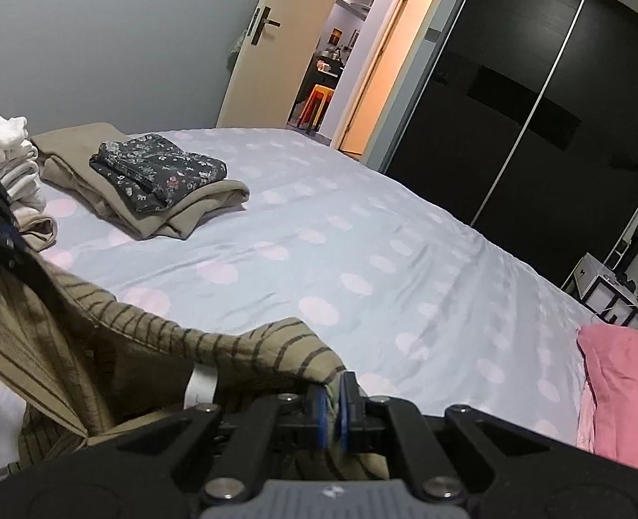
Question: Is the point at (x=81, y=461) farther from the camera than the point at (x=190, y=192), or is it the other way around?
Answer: point at (x=190, y=192)

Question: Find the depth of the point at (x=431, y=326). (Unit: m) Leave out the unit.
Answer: 0.593

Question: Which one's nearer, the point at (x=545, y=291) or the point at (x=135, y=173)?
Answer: point at (x=135, y=173)

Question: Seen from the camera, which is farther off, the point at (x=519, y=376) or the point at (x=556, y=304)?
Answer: point at (x=556, y=304)

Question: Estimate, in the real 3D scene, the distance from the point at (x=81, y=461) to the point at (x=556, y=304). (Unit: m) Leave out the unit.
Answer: 1.016

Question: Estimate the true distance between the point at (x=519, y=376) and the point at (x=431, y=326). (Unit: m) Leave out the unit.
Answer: 0.196

